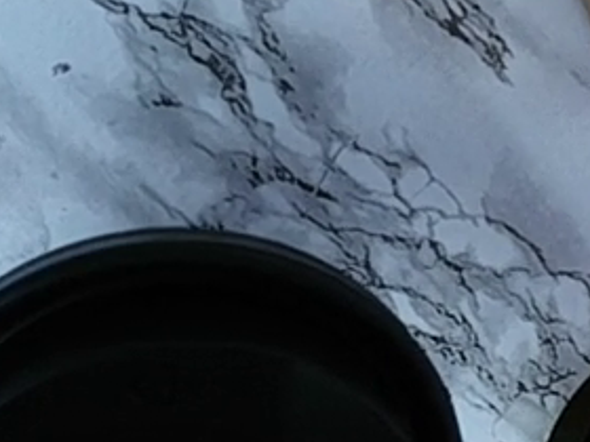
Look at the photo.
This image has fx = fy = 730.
The range from the camera to pixel (496, 106) is 237 millimetres.
The range from the camera to pixel (422, 264) is 233 millimetres.
The range from the camera to pixel (165, 354) is 84 millimetres.
The range from the camera to pixel (272, 81) is 216 millimetres.
The range from the camera to pixel (538, 308) is 247 millimetres.
The range from the camera to pixel (222, 243) is 99 millimetres.
